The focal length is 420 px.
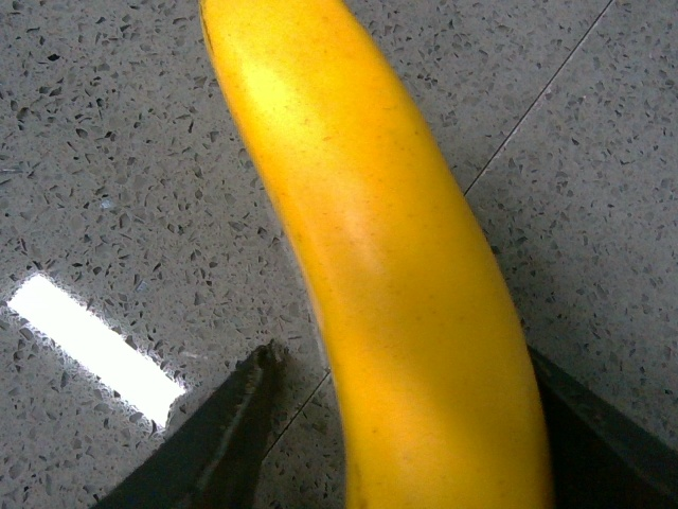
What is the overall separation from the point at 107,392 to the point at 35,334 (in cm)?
2.3

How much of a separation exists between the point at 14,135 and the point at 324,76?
0.090 metres

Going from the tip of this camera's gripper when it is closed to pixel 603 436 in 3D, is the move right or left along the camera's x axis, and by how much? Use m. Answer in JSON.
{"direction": "right", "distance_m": 0.037}

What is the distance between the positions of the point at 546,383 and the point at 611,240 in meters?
0.058

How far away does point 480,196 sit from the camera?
11.9 centimetres

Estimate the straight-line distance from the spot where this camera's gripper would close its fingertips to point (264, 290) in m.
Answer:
0.032

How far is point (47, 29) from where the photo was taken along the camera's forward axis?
0.116m

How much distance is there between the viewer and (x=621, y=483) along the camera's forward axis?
0.068 m

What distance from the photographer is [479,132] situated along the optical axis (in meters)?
0.122

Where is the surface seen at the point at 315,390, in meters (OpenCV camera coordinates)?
(-0.006, 0.033, 0.106)

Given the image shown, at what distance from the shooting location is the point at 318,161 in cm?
7.4

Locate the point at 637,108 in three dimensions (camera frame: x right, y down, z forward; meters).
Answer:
(0.091, -0.046, 0.128)

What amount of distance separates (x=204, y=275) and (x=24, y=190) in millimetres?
52

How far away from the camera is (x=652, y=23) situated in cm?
13.4

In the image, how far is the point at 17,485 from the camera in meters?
0.097

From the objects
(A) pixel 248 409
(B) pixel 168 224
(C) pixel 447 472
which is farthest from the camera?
(B) pixel 168 224

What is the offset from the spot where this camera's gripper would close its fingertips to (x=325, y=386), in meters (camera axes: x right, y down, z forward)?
(-0.011, 0.009, 0.006)

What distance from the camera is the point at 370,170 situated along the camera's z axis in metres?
0.071

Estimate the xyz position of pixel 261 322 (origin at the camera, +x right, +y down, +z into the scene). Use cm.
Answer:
(-2.0, 1.6, 10.8)

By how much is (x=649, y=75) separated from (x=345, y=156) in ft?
0.389

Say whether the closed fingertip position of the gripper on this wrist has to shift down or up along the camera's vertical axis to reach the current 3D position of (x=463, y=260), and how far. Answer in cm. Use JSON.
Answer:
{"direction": "up", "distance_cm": 2.2}

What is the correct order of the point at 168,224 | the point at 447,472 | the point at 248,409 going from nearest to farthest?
the point at 447,472 → the point at 248,409 → the point at 168,224

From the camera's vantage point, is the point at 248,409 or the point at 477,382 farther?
the point at 248,409

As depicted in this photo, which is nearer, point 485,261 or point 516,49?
point 485,261

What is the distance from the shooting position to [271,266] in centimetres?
11.0

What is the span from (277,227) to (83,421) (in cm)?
6.6
